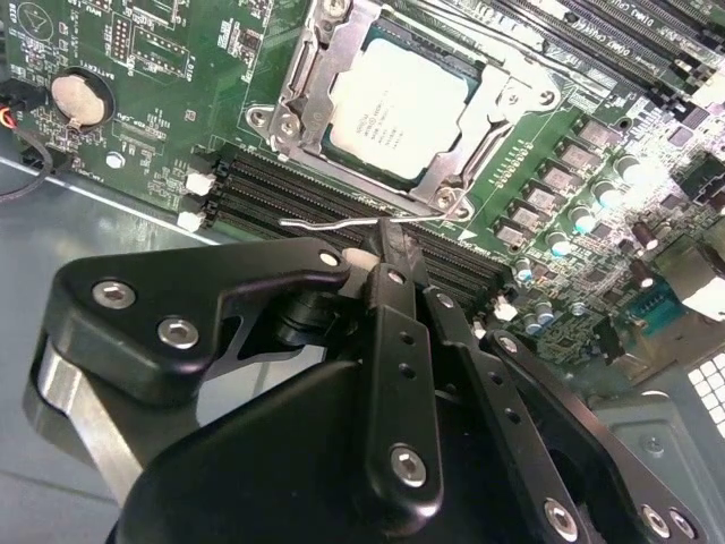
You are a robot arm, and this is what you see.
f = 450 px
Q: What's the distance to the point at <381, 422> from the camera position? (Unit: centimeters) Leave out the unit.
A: 6.8
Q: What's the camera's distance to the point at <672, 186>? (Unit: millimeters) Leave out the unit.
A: 183
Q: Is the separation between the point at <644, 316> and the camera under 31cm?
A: yep
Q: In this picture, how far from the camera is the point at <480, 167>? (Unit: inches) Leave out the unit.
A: 7.1
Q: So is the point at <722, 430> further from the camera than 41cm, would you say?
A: nope
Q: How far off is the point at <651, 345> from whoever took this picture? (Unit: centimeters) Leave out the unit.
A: 21.9
